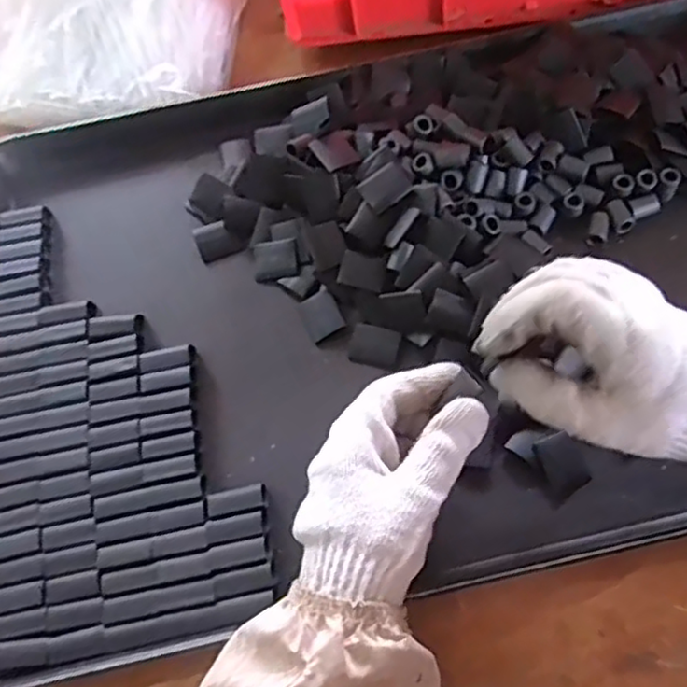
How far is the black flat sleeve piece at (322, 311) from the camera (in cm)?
45.1
